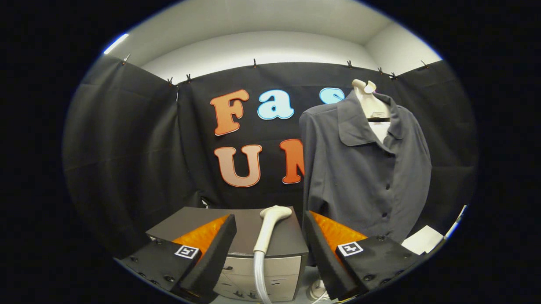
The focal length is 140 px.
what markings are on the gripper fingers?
black-and-white square tags
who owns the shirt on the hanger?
can't tell from the photo
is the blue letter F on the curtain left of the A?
The F is left of the A, but it's orange, not blue.
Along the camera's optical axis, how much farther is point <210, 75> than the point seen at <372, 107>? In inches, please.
23.2 inches
